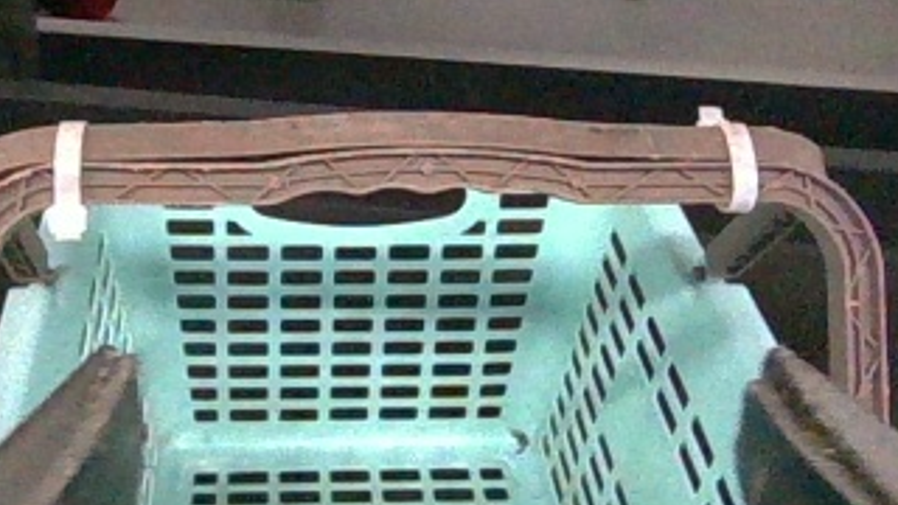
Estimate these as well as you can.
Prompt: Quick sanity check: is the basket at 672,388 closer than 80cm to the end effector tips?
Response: yes

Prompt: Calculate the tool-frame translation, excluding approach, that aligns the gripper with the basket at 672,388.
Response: 13.0cm right, then 24.6cm down

